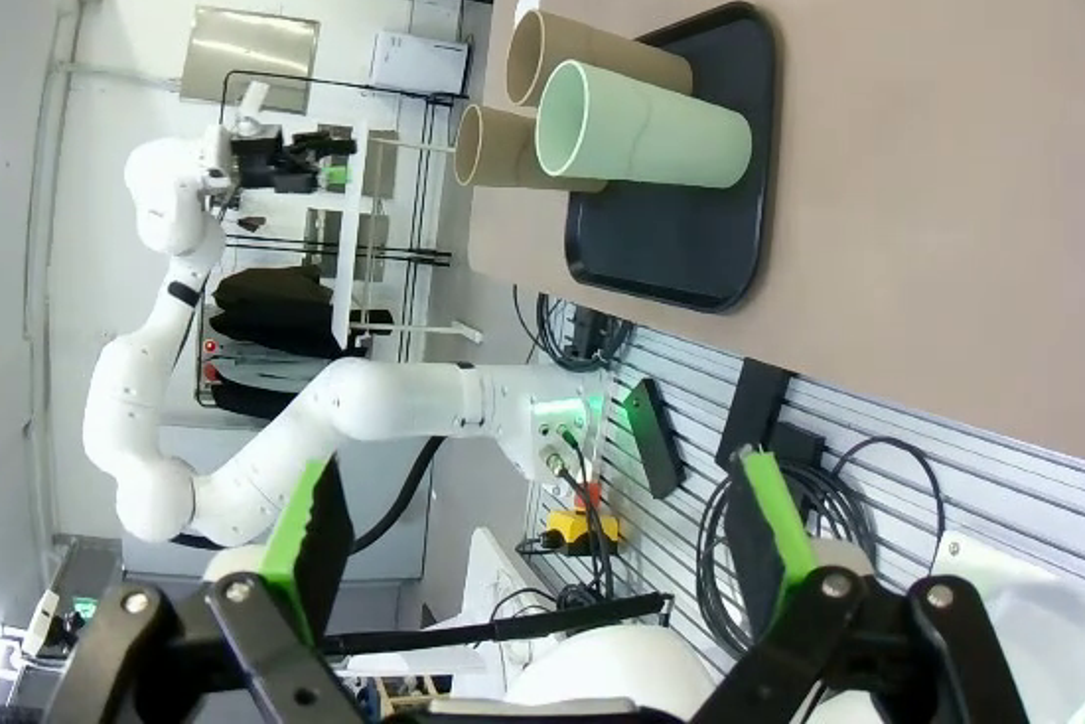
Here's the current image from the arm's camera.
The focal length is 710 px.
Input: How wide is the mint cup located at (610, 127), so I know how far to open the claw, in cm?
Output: approximately 7.3 centimeters
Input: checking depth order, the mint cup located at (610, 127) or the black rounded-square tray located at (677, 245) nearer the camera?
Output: the mint cup
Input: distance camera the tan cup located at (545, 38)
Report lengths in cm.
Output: approximately 55.6 centimeters
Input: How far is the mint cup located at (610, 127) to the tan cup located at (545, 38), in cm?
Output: approximately 12.3 centimeters
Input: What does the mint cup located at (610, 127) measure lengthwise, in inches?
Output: approximately 6.8 inches
